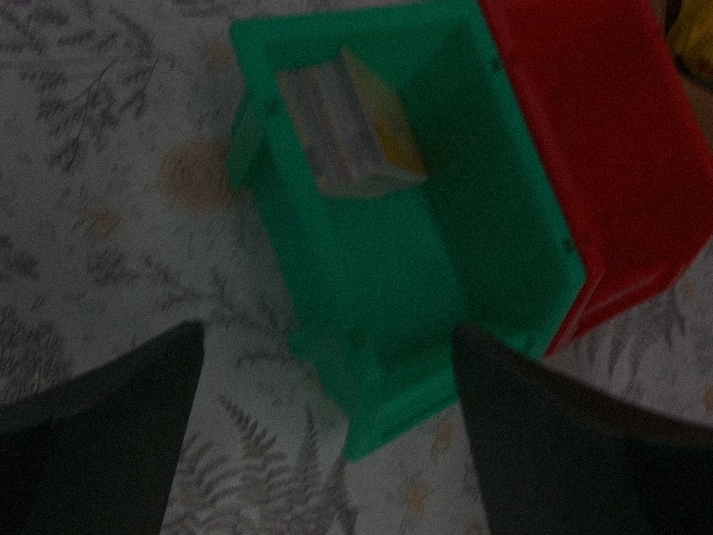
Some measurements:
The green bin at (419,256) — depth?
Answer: 27.7 centimetres
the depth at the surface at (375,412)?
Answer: 18.9 centimetres
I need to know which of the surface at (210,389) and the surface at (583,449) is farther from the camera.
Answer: the surface at (210,389)
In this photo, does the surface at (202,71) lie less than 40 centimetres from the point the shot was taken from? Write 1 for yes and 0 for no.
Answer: 1
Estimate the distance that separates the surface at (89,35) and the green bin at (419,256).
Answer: 20.4 centimetres
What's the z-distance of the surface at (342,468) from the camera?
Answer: 24.0 centimetres
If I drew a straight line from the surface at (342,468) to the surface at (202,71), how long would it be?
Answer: 21.6 centimetres
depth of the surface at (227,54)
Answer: 25.4 centimetres
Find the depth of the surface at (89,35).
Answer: 22.7 centimetres
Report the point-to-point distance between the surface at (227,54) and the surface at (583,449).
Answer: 25.2 centimetres
